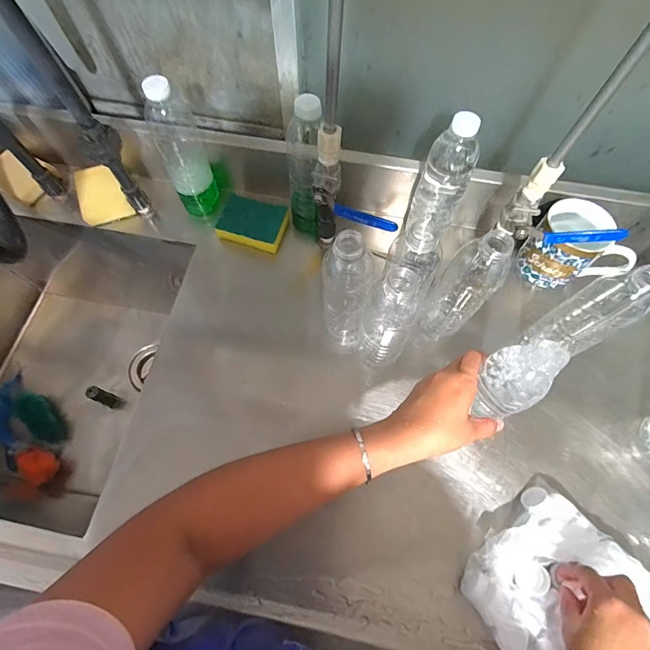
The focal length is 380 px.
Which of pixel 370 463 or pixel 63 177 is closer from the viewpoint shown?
pixel 370 463

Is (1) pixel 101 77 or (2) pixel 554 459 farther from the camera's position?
(1) pixel 101 77

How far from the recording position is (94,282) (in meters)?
1.041

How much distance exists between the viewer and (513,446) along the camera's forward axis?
19.78 inches

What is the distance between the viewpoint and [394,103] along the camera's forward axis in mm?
575

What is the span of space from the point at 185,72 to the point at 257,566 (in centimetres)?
74.1

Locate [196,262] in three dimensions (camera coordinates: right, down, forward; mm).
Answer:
(-207, -100, 614)

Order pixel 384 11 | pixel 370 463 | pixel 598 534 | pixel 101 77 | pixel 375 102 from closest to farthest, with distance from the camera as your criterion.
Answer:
1. pixel 370 463
2. pixel 598 534
3. pixel 384 11
4. pixel 375 102
5. pixel 101 77

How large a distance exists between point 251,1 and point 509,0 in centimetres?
32.9

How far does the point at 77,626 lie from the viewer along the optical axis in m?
0.217

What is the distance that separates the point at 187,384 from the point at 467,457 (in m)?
0.386

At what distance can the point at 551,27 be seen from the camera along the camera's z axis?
457mm

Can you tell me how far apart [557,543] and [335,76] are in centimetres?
55.2

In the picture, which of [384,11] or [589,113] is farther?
[384,11]

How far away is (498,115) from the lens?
0.545 m

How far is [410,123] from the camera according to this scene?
594 millimetres

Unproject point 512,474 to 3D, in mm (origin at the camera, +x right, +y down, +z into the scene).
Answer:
(241, 192, 491)

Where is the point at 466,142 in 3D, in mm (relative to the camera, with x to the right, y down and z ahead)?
(167, -215, 452)

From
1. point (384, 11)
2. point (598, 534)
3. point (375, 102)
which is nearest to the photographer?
point (598, 534)

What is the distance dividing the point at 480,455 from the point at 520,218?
306mm

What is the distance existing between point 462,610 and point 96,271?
1076mm

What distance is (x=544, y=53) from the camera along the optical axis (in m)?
0.476

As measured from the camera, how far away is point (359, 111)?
1.888ft
